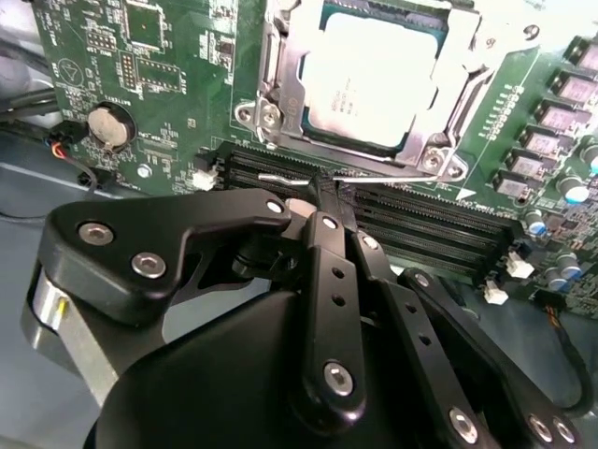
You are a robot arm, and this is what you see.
Point (59,99) further away than the cpu cover at (285,70)? (Y/N) Y
Which object, point (542,152) or point (156,195), has more distance to the camera? Answer in a sentence. In terms of distance to the camera, between point (542,152) and point (156,195) the larger belongs to point (156,195).
Please tell me the depth of point (148,134) as seen from the camera. (in cm) Answer in a sentence. Seen from the camera, point (148,134) lies at a depth of 18.1 cm.
how much deeper in the frame is point (108,138) than point (413,434)
(in cm) Answer in a sentence. Relative to point (413,434), point (108,138) is further back by 11.4 cm.
Judging from the image, how far is point (148,134) from the cpu cover at (285,70)? (in cm) Answer in a sentence. Taking depth into account, point (148,134) and the cpu cover at (285,70) are 8.1 cm apart.
I need the actual distance from point (59,99) to point (413,434), not the on-screen one. (in cm) Answer in a sentence. The straight-line distance between point (59,99) and point (413,434) is 20.4 cm.
Say the depth of point (267,165). (in cm) Answer in a sentence. The depth at point (267,165) is 17.4 cm.
